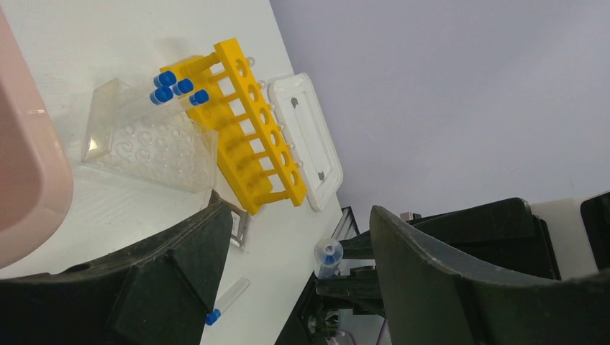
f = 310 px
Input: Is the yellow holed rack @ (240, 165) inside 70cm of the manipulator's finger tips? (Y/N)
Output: Y
